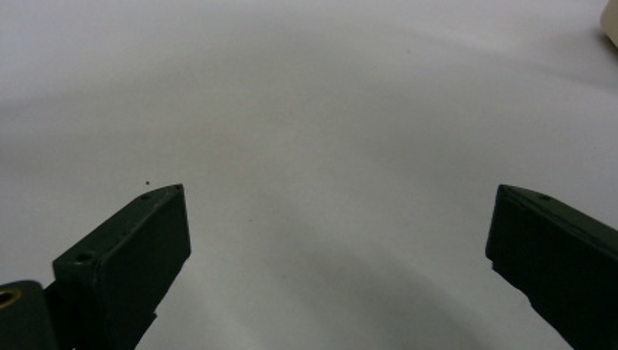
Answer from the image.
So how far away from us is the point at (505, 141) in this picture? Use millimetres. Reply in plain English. The camera is separated from the point at (505, 141) by 171 mm.
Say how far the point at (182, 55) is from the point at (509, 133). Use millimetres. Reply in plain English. A straight line from the point at (182, 55) to the point at (509, 133) would be 234 mm long.
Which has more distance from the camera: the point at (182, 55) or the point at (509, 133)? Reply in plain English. Looking at the point at (509, 133) and the point at (182, 55), the one further back is the point at (182, 55).
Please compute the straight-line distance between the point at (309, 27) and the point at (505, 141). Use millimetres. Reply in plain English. Going straight from the point at (309, 27) to the point at (505, 141) covers 173 mm.
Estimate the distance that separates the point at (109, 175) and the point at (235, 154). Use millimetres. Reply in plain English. The direct distance between the point at (109, 175) and the point at (235, 154) works out to 71 mm.
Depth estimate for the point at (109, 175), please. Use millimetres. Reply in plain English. The camera is separated from the point at (109, 175) by 178 mm.
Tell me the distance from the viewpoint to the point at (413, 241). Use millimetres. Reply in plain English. The range from the camera to the point at (413, 241) is 139 mm.
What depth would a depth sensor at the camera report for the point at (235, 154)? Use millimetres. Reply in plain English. The point at (235, 154) has a depth from the camera of 180 mm.
